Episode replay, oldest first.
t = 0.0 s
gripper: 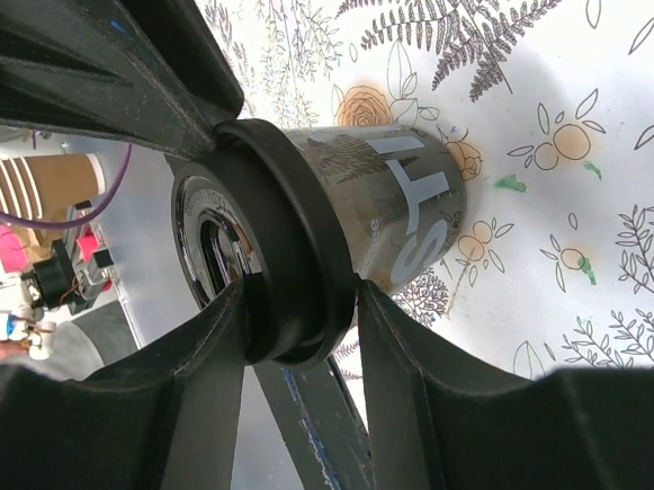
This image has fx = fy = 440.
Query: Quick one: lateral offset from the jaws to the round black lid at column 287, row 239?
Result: 0.005 m left
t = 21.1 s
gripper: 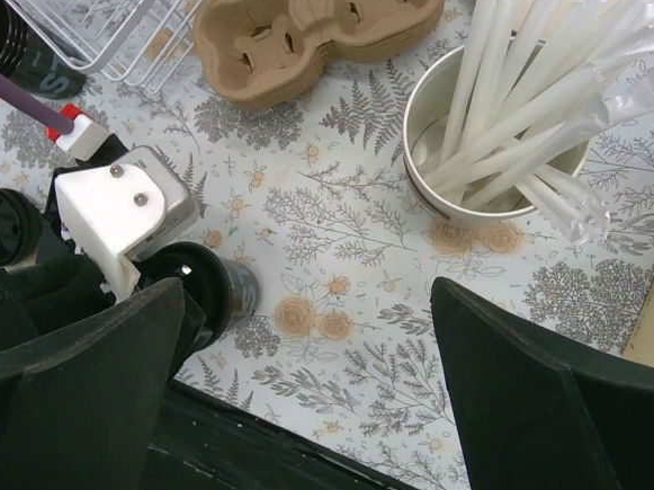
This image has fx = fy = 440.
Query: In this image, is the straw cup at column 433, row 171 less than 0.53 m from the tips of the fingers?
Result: yep
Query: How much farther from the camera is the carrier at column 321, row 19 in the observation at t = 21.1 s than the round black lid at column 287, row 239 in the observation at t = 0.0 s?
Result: 0.241 m
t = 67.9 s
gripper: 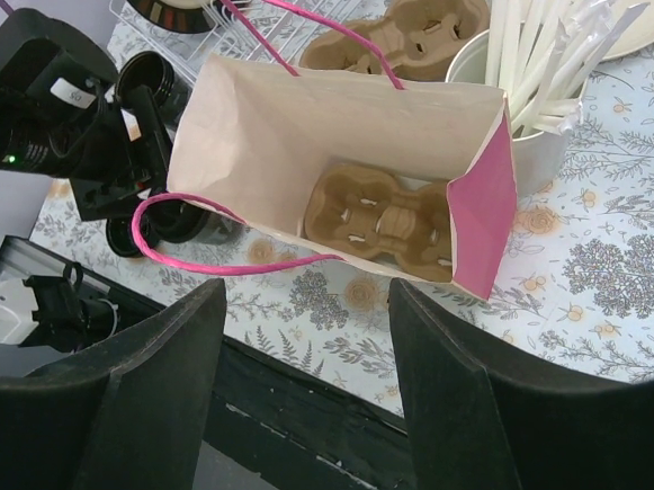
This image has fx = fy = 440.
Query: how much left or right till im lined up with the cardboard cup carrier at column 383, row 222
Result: 0.080 m right
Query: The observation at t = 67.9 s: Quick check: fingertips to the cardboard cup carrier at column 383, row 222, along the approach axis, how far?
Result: 0.239 m
